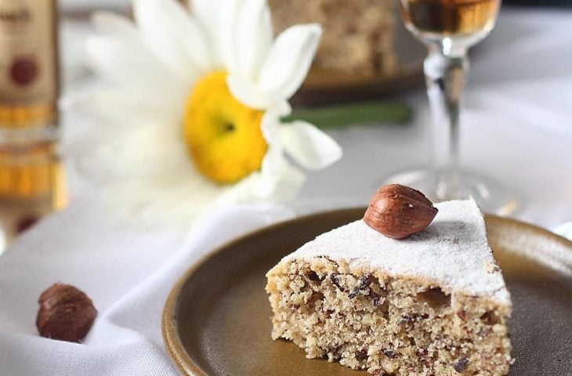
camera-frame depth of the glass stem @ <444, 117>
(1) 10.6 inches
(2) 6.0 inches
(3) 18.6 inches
(3)
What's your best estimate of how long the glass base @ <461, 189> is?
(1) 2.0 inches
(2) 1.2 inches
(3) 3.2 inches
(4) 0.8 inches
(1)
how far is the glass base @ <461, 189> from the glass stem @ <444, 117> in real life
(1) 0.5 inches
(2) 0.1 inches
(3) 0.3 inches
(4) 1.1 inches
(4)
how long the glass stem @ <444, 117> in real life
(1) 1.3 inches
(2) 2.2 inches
(2)
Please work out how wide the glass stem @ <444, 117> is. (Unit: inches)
0.4 inches
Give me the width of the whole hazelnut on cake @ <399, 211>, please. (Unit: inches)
0.6 inches
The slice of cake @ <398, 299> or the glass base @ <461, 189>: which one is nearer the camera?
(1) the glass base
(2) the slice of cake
(2)
